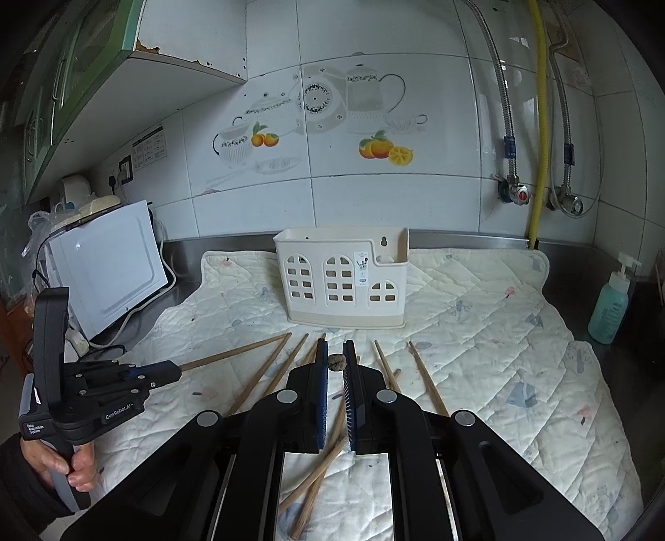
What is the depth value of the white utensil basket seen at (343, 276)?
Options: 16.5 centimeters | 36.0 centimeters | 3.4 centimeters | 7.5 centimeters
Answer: 36.0 centimeters
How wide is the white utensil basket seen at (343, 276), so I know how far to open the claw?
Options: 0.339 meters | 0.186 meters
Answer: 0.186 meters
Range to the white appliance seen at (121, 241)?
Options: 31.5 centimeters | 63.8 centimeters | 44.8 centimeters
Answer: 44.8 centimeters
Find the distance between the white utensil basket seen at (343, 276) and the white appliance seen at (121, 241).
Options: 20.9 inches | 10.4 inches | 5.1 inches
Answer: 20.9 inches
